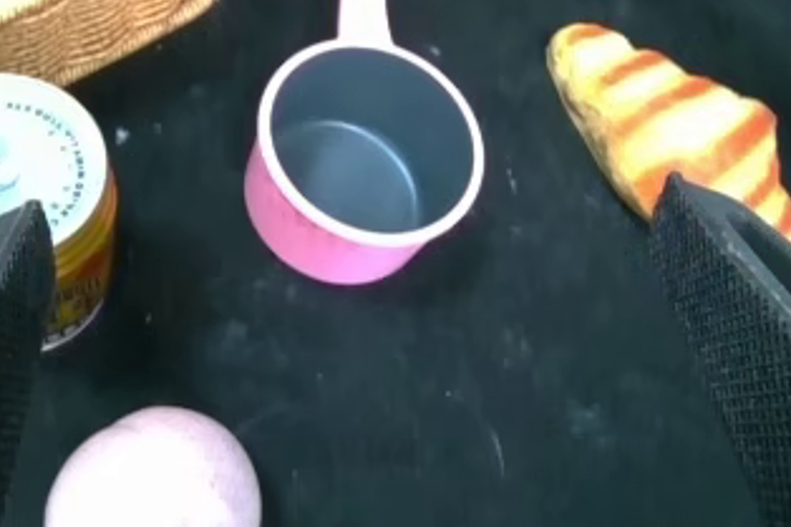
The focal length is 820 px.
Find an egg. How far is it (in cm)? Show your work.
Position in the image: (154, 508)
Edge pixels: (46, 515), (260, 515)
Span in the image = 260 − 46 = 214 px
Actual span ≈ 6.6 cm
Depth = focal length × actual span ÷ span in the image = 820 × 6.6 ÷ 214 = 25.3 cm
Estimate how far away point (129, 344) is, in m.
0.310
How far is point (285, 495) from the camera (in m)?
0.302
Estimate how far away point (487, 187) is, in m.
0.375
